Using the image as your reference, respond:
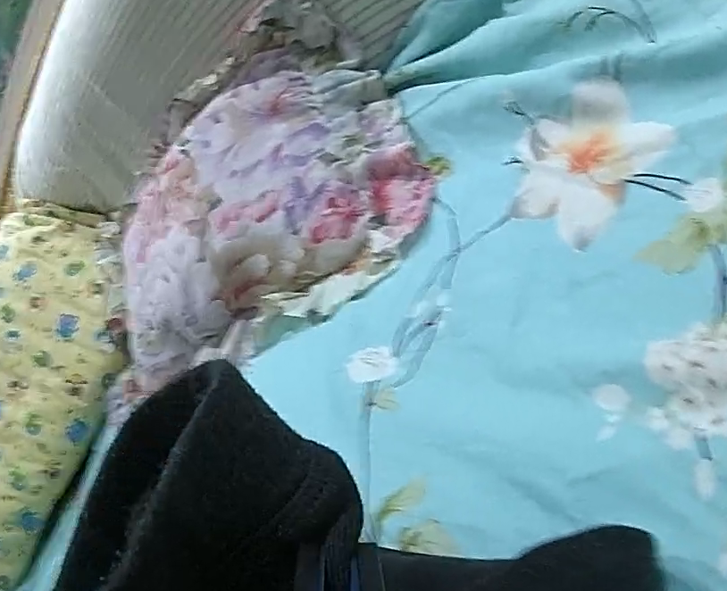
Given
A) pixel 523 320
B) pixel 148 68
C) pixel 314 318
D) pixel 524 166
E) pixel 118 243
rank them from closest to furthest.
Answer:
1. pixel 523 320
2. pixel 524 166
3. pixel 314 318
4. pixel 148 68
5. pixel 118 243

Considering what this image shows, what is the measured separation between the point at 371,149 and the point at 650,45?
22.7 centimetres

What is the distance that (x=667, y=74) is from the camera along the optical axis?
224 millimetres

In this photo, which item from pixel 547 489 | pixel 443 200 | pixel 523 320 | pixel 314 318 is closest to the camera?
pixel 547 489

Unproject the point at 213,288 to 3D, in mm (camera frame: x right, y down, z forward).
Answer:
(-131, -8, 473)

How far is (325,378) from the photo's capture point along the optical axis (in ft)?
1.098

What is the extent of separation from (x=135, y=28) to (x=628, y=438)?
54.4 centimetres

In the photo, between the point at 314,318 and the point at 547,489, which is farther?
the point at 314,318

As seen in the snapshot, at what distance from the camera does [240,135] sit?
456 millimetres

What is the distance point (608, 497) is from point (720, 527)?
0.127 feet

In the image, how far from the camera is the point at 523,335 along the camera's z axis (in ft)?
0.749

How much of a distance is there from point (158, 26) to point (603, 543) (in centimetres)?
54.6

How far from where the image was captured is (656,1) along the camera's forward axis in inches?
10.53

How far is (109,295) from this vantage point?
66.5cm

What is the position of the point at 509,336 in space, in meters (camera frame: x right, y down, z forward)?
(0.064, 0.016, 0.235)

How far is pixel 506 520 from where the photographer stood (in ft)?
0.552

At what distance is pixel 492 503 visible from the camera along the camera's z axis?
178 millimetres

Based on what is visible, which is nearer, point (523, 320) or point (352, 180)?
point (523, 320)

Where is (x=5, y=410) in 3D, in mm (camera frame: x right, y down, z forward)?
(-458, 126, 586)

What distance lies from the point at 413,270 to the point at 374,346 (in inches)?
2.11

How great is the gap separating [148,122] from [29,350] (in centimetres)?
33.3

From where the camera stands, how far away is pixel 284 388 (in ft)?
1.205

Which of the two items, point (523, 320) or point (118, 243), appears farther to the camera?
point (118, 243)
